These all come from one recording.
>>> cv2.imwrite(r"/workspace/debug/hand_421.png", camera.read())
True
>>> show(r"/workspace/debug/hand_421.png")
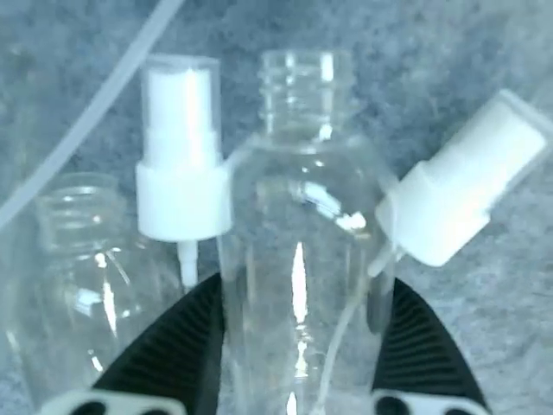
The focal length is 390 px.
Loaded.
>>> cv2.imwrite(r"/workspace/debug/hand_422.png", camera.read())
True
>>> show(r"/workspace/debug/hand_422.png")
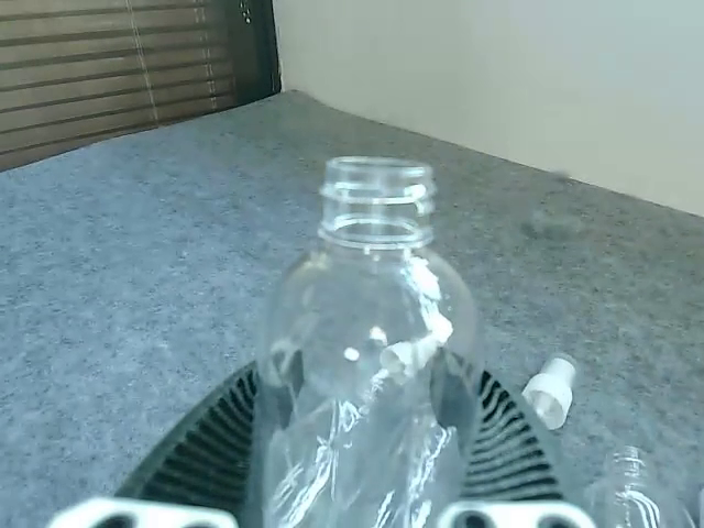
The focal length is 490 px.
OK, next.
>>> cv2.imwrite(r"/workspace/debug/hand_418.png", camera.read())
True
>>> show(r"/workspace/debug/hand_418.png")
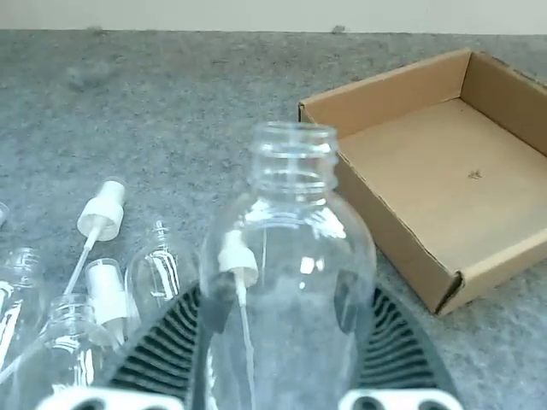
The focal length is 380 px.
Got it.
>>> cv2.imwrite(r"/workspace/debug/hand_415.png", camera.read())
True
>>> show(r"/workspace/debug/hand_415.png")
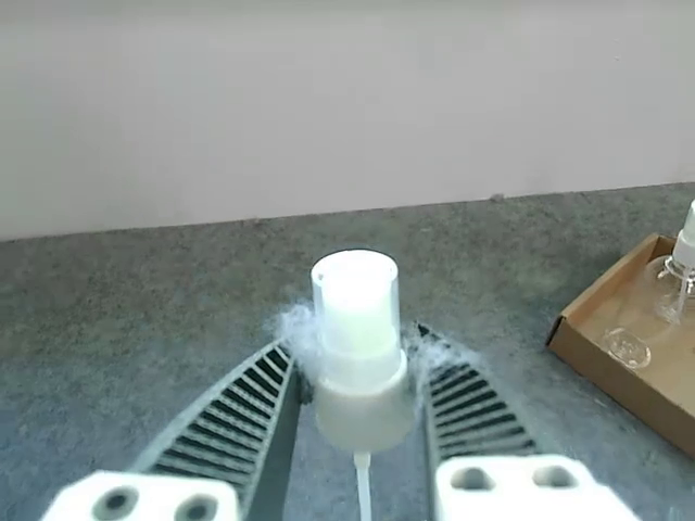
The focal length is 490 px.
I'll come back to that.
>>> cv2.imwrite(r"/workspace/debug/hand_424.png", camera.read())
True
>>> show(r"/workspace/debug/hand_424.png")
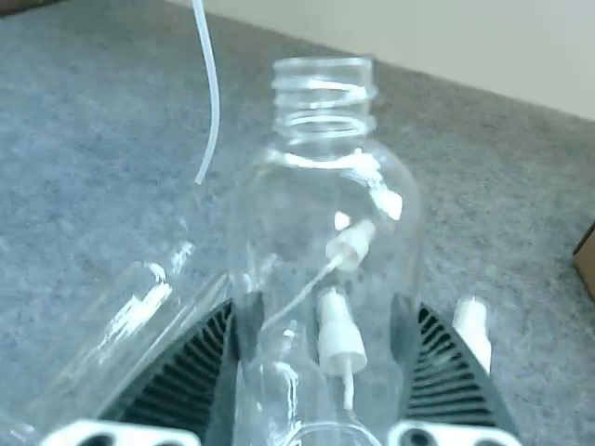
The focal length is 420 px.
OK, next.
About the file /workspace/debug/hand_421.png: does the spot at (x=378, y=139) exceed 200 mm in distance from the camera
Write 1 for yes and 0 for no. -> 0
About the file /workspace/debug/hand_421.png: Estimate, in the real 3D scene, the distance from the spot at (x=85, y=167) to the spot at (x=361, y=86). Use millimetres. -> 79
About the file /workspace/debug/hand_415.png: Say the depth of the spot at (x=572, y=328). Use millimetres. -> 367
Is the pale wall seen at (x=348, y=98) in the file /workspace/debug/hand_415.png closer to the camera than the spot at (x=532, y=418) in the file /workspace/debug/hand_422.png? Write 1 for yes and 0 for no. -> 0
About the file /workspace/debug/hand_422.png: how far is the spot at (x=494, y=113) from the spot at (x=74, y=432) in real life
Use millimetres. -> 448
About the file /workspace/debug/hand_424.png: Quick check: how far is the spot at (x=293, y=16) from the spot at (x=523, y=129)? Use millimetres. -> 289
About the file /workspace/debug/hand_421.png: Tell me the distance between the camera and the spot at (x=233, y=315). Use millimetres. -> 110
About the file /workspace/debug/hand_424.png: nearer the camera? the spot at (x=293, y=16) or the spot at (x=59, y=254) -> spot at (x=59, y=254)
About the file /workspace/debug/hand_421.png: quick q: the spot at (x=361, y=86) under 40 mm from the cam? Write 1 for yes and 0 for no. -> 0
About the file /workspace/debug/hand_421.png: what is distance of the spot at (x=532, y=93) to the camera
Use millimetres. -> 99
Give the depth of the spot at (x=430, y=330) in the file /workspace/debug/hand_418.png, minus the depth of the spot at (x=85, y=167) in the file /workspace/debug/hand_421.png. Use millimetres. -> 83
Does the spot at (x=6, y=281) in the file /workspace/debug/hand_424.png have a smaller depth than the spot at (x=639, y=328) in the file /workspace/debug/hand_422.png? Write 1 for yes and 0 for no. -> 1
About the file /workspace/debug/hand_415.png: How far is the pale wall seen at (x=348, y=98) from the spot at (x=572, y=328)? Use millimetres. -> 268
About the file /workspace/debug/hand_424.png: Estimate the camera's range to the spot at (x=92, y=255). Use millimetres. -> 257
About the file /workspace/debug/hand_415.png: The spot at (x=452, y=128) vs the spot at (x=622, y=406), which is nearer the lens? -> spot at (x=622, y=406)
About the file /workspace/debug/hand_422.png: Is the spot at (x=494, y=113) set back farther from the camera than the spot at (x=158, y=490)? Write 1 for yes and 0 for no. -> 1
